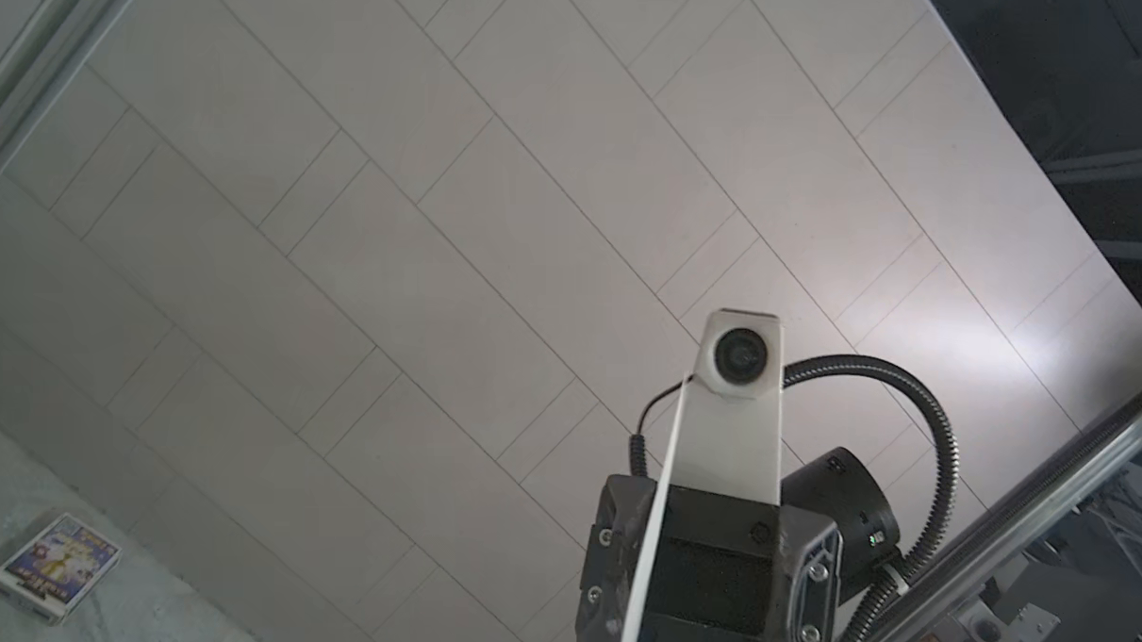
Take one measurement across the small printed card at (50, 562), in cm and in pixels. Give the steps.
True size ~ 6.3 cm
Edges: (28, 542), (85, 594)
Size in the image = sqrt((85 - 28)**2 + (594 - 542)**2) = 77 px
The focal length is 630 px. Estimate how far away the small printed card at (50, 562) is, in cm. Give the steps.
Distance from the camera = focal length * true size / size in the image = 630 * 6.3 / 77 = 51.5 cm
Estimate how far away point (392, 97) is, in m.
0.600
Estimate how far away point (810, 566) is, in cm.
24.2
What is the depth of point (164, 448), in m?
0.664
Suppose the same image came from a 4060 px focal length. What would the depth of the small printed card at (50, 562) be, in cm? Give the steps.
Distance from the camera = focal length * true size / size in the image = 4060 * 6.3 / 77 = 332.2 cm
